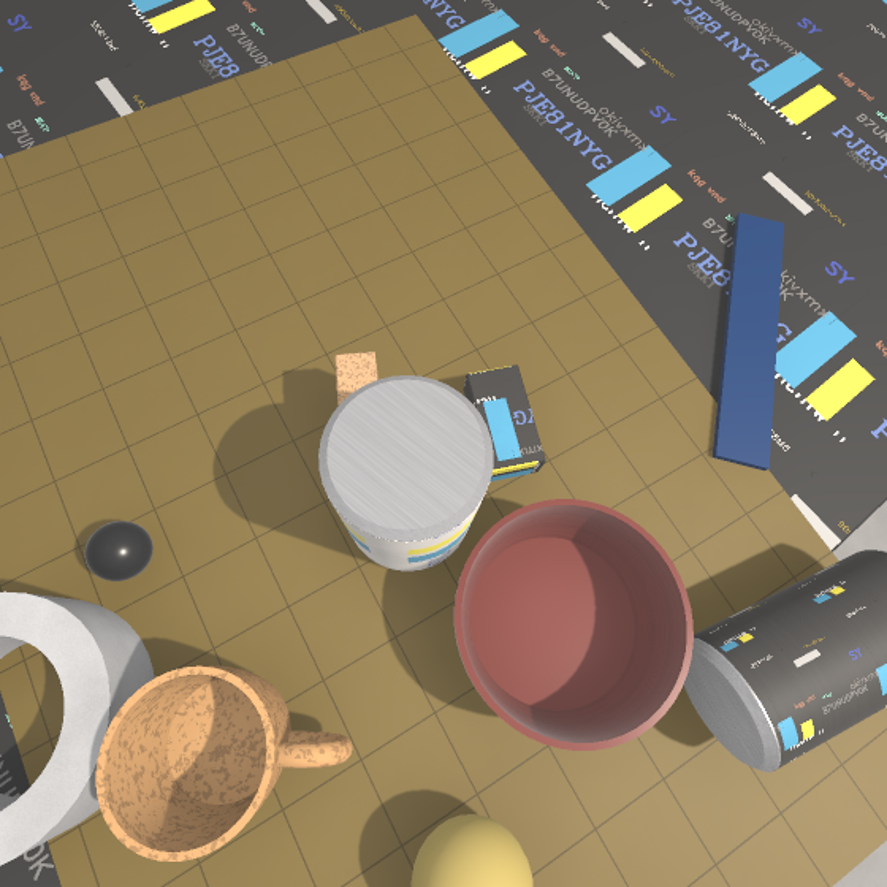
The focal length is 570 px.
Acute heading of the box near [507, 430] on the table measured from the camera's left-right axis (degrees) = 77°
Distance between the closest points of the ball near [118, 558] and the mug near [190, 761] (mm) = 63 millimeters
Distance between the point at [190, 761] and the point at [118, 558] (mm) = 109 millimeters
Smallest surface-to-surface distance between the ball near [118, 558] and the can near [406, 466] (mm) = 105 millimeters
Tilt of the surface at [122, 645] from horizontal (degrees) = 90°
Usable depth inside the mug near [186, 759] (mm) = 54 millimeters
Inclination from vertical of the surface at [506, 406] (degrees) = 90°
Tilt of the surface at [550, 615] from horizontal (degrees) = 0°
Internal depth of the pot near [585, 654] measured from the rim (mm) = 46 millimeters
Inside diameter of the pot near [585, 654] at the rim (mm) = 109 millimeters
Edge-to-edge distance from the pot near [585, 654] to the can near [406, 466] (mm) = 8 millimeters
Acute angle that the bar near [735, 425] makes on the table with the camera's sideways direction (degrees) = 76°
